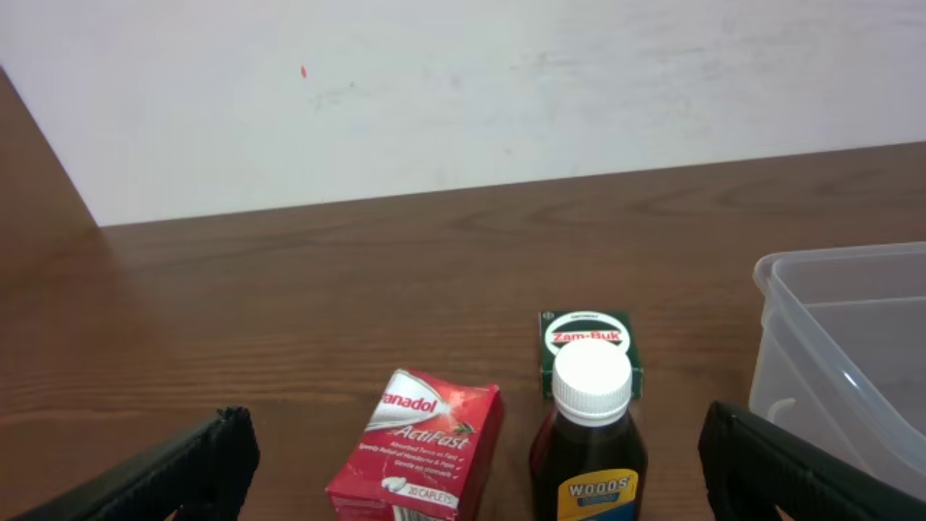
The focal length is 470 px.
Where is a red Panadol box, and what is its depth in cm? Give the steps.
Position in the image: (410, 478)
Endpoints: (359, 442), (489, 465)
Apparent span = sqrt((489 - 359)**2 + (465 - 442)**2) = 132 px
True span ~ 7.2 cm
Depth = focal length * true span / apparent span = 470 * 7.2 / 132 = 25.6 cm
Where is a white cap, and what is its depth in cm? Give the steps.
Position in the image: (593, 362)
Endpoints: (591, 339), (591, 426)
Apparent span = 426 - 339 = 87 px
True span ~ 3.4 cm
Depth = focal length * true span / apparent span = 470 * 3.4 / 87 = 18.4 cm
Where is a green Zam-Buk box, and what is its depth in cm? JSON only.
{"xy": [567, 326], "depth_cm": 32.9}
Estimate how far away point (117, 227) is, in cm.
65.8
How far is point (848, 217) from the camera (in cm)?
45.2
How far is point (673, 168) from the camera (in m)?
0.59
